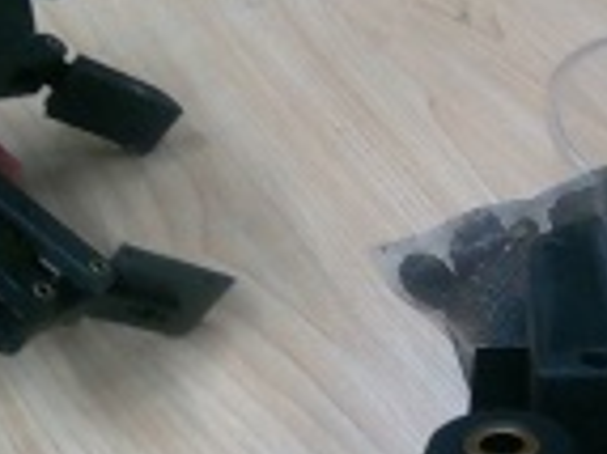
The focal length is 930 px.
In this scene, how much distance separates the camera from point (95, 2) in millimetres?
427

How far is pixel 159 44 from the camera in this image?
15.98 inches

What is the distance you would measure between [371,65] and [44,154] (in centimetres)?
12.9

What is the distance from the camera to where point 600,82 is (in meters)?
0.373

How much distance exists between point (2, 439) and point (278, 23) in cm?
20.8

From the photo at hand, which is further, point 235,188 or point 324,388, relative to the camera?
point 235,188

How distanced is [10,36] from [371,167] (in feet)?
0.456

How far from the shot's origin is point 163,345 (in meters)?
0.302

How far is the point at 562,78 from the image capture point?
1.230 feet

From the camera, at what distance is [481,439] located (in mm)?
72

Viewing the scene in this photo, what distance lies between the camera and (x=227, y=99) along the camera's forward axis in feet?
1.247

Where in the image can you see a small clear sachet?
[507,260]

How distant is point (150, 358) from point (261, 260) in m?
0.049

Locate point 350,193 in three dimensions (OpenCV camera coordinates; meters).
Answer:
(0.018, -0.012, 0.341)

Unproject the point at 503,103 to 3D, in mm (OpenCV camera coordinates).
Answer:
(81, -50, 368)

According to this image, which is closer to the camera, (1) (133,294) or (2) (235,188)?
(1) (133,294)

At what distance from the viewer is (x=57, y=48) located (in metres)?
0.331
